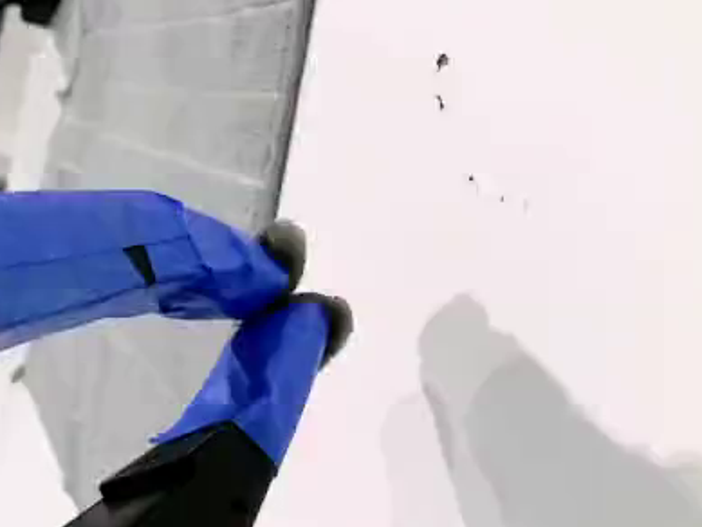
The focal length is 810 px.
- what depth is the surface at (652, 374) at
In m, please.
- 0.123 m
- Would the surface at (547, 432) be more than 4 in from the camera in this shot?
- Yes
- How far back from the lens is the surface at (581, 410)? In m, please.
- 0.133 m
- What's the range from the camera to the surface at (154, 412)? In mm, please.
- 308 mm
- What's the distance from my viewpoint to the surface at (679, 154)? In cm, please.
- 12.2 cm
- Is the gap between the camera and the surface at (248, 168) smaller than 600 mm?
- Yes
